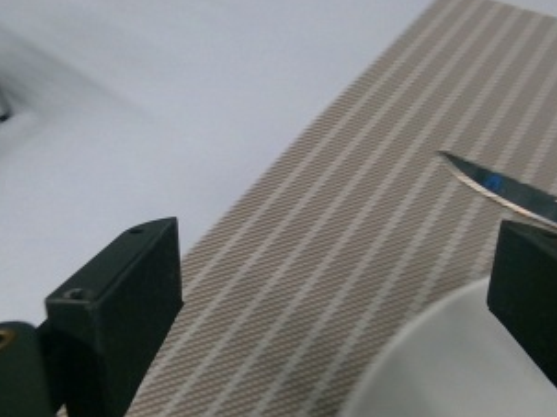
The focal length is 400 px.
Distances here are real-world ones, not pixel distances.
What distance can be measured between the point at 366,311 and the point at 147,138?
14.0cm

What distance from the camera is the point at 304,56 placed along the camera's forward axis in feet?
0.776

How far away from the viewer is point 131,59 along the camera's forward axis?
24.9cm

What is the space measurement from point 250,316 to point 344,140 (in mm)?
97

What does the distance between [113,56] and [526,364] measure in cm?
26.7

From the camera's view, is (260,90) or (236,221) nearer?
(236,221)

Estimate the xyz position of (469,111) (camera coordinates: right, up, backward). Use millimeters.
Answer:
(99, 50, -201)

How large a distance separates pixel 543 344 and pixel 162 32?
10.50 inches

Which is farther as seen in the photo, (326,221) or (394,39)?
(394,39)

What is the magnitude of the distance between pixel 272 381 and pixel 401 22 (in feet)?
0.728

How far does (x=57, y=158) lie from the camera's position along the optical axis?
0.682 ft

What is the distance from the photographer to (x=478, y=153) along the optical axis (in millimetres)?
186

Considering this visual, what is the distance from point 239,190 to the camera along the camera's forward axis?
0.186 meters

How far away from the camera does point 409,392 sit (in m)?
0.125

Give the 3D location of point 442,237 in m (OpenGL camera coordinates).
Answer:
(0.068, -0.012, -0.163)

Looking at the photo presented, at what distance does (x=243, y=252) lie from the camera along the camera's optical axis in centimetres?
16.8

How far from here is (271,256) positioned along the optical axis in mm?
166

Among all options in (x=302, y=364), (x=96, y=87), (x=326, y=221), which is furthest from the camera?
(x=96, y=87)

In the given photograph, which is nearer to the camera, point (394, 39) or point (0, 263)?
point (0, 263)

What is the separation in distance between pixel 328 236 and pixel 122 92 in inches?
5.89

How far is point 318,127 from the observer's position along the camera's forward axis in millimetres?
204

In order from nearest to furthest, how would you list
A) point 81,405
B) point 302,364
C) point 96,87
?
1. point 81,405
2. point 302,364
3. point 96,87

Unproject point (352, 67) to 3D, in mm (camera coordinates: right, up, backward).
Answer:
(42, 81, -227)
